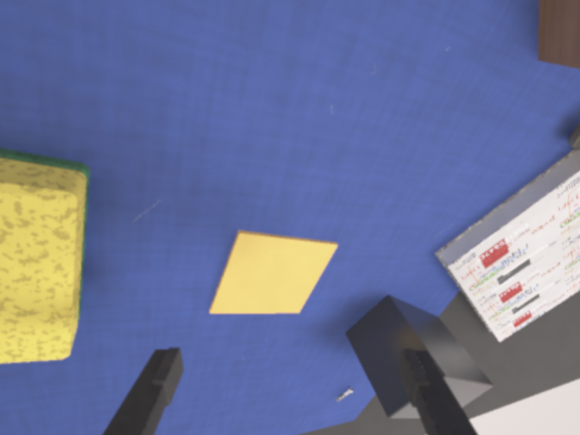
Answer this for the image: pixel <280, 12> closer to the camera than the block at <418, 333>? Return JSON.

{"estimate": true}

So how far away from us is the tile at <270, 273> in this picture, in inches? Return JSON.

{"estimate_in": 6.9}

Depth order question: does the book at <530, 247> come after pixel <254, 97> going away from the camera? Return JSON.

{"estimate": true}

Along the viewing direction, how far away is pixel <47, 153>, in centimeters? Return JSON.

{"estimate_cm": 10.8}

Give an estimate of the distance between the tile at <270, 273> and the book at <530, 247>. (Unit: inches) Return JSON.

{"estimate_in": 7.9}

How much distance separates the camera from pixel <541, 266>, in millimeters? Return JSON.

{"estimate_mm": 254}

